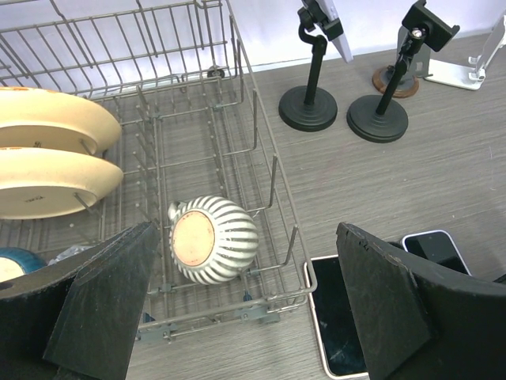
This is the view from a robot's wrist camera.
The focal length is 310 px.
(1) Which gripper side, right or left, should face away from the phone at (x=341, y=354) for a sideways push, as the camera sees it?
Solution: Left
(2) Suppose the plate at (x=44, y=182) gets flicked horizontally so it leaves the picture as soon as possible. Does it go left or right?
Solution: Left
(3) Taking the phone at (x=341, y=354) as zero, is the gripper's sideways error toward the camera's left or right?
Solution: Left
